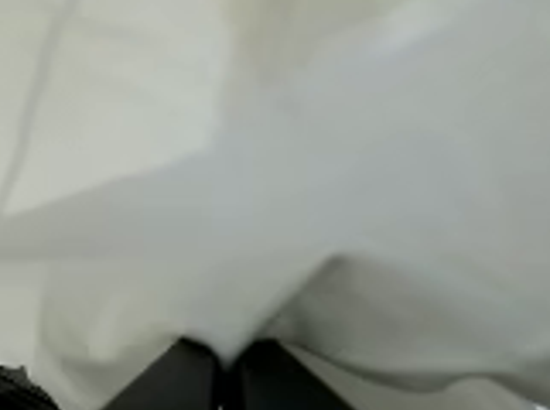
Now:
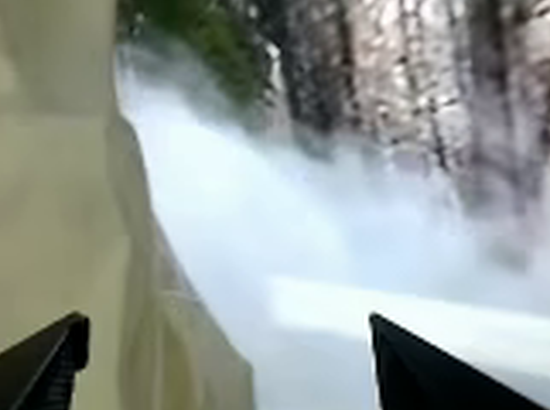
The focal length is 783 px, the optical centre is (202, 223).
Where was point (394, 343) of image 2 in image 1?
on the gripper
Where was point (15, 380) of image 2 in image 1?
on the gripper
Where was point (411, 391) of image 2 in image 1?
on the gripper
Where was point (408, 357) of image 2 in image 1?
on the gripper
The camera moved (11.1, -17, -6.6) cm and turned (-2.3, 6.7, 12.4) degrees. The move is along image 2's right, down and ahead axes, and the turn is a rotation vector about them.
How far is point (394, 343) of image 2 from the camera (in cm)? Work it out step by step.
Same point in image 1: it moves with the camera, so can't triangulate
Depth ~ 14.9 cm
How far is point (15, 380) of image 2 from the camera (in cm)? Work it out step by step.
Same point in image 1: it moves with the camera, so can't triangulate
Depth ~ 13.0 cm
